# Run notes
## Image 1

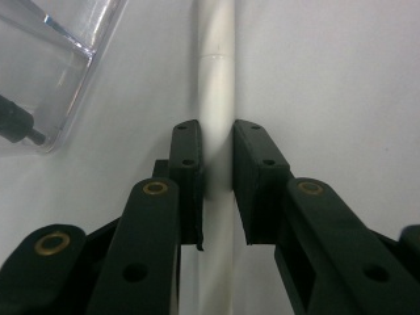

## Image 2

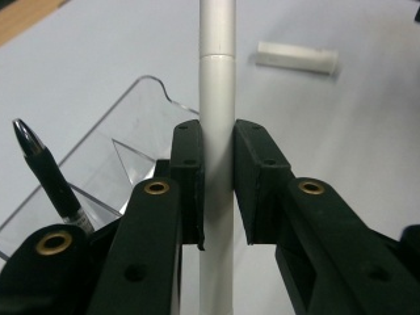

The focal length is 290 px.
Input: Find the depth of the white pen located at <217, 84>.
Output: 8.8 cm
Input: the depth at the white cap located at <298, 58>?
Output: 32.4 cm
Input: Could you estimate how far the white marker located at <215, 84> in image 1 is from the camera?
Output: 8.8 cm
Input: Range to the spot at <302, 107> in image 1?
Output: 11.0 cm
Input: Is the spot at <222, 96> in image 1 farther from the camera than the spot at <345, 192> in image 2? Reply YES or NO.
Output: NO
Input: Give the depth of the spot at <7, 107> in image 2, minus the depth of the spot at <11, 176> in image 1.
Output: 18.4 cm
